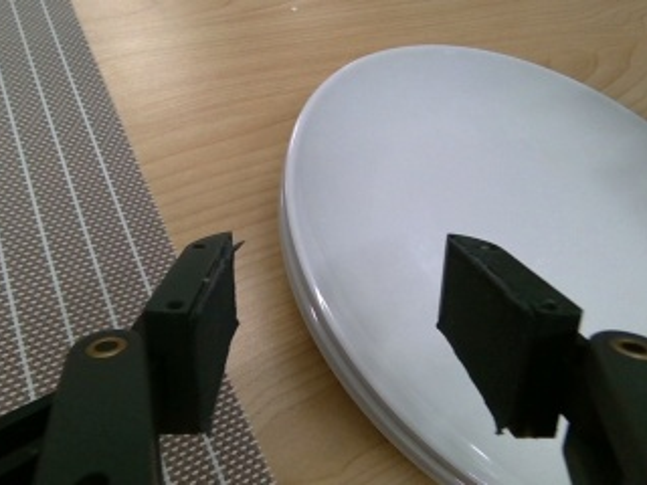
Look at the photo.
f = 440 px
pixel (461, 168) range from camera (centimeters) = 20
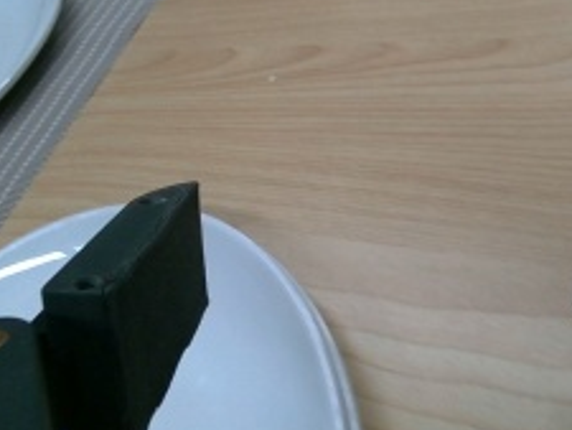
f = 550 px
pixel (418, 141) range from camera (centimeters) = 20
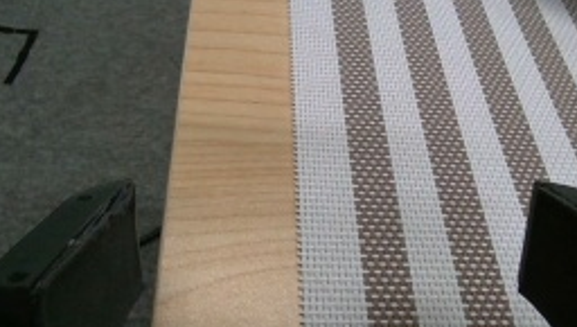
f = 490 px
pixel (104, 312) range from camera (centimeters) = 8
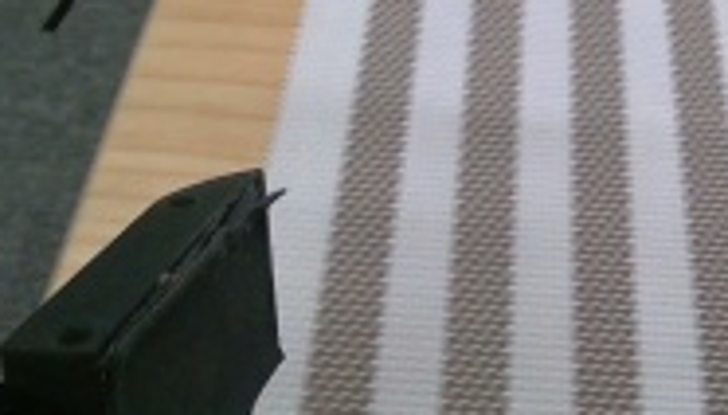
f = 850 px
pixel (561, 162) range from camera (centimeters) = 17
